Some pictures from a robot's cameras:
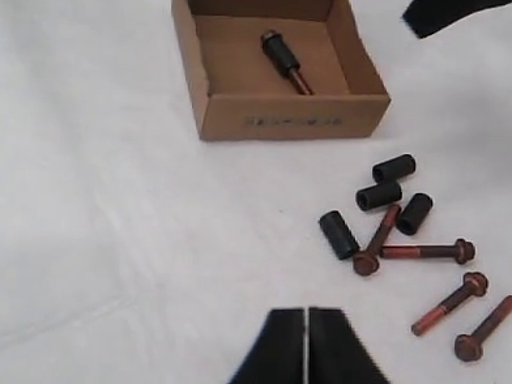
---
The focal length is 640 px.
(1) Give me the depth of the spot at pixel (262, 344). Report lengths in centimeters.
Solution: 10.0 cm.
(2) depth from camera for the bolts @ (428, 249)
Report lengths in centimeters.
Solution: 46.6 cm.
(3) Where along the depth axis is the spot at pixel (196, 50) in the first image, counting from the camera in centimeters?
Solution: 48.1 cm.
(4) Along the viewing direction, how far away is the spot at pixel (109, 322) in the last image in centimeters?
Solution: 40.3 cm.
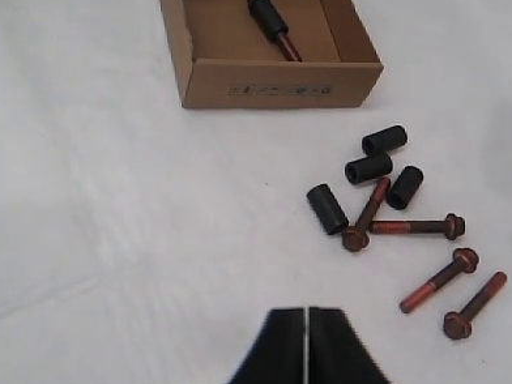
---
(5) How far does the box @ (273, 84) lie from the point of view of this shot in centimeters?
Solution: 46.3 cm.
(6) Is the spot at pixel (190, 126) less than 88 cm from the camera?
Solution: Yep.
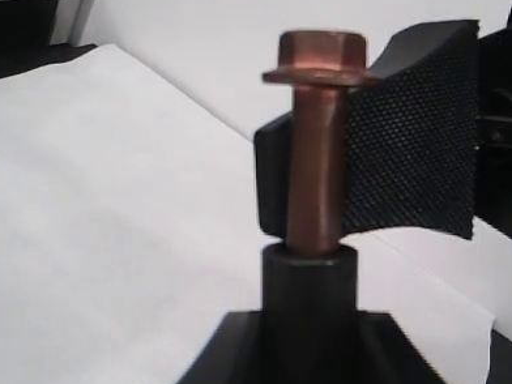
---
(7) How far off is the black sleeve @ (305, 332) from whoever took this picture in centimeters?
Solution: 10.7 cm.
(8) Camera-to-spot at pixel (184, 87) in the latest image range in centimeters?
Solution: 79.2 cm.
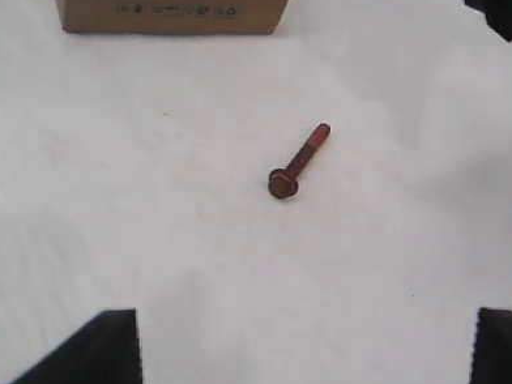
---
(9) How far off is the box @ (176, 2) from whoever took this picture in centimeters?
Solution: 41.6 cm.
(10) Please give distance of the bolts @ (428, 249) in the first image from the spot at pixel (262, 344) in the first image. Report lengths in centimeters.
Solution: 38.7 cm.
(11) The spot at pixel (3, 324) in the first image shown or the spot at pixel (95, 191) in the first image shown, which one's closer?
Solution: The spot at pixel (3, 324) in the first image shown.
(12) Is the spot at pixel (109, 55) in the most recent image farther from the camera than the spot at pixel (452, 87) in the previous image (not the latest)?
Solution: Yep.
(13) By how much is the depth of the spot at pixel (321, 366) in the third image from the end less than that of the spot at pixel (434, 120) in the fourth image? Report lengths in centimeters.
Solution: 38.2 cm.
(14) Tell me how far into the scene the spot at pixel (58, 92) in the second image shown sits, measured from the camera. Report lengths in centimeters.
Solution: 45.4 cm.
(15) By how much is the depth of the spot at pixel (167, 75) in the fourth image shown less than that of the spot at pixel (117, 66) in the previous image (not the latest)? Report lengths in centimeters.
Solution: 34.3 cm.
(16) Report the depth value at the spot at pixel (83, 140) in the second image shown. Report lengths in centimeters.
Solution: 43.9 cm.
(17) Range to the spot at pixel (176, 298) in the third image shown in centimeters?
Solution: 53.7 cm.
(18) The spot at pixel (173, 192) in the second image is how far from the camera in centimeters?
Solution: 43.6 cm.
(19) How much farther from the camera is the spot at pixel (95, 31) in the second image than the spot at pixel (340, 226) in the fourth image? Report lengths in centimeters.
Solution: 8.8 cm.
